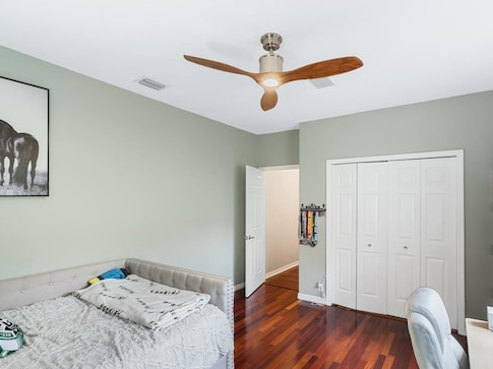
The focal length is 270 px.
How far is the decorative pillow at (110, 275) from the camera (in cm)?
266.3
